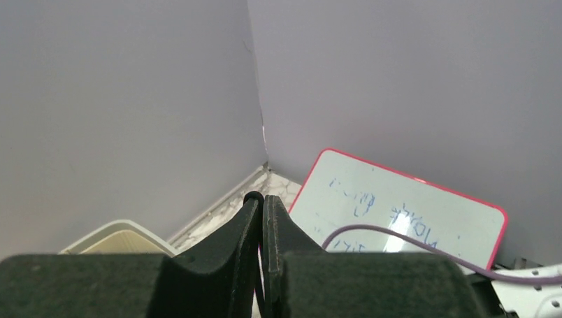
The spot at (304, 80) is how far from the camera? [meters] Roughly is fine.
0.81 meters.
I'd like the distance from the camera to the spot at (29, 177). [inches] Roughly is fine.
21 inches.
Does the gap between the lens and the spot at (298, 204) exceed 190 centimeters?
No.
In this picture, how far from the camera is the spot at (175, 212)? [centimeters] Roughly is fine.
82 centimeters.
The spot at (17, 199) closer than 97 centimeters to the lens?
Yes.
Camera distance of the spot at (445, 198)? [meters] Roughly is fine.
0.63 meters.
